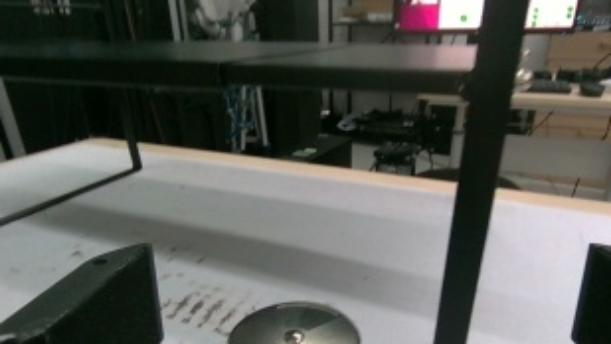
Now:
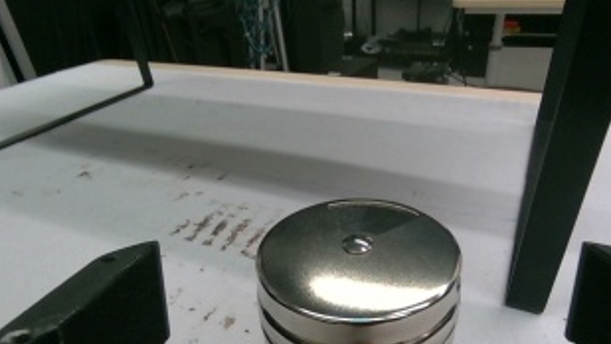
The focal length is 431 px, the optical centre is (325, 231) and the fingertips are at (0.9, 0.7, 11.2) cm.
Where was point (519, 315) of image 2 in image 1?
out of view
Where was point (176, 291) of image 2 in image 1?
out of view
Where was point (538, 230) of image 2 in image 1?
[446, 318]
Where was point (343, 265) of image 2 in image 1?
out of view
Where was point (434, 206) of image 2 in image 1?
[380, 291]
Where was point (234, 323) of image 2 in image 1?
out of view
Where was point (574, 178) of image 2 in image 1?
[469, 273]
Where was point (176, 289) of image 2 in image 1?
out of view
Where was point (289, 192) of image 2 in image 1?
[259, 276]
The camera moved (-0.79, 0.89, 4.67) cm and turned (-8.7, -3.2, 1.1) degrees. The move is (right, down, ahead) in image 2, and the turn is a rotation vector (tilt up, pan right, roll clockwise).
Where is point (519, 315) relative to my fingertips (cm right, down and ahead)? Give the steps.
In image 1: out of view, so can't triangulate
Depth ≈ 17.3 cm
Right of the camera = (x − centre x) × depth ÷ focal length = (519 − 325) × 17.3 ÷ 431 = 7.8 cm
Down from the camera = (y − centre y) × depth ÷ focal length = (315 − 231) × 17.3 ÷ 431 = 3.4 cm
Offset = (right, down, depth) − fingertips = (7.8, 3.4, 17.3) − (0.9, 0.7, 11.2) = (6.9, 2.7, 6.1) cm
Is that point where the fingertips would close? no
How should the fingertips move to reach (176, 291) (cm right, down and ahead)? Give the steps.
In image 1: out of view, so can't triangulate
Depth ≈ 19.6 cm
Right of the camera = (x − centre x) × depth ÷ focal length = (176 − 325) × 19.6 ÷ 431 = -6.8 cm
Down from the camera = (y − centre y) × depth ÷ focal length = (291 − 231) × 19.6 ÷ 431 = 2.7 cm
Offset = (right, down, depth) − fingertips = (-6.8, 2.7, 19.6) − (0.9, 0.7, 11.2) = (-7.7, 2.0, 8.4) cm
Is that point where the fingertips would close? no
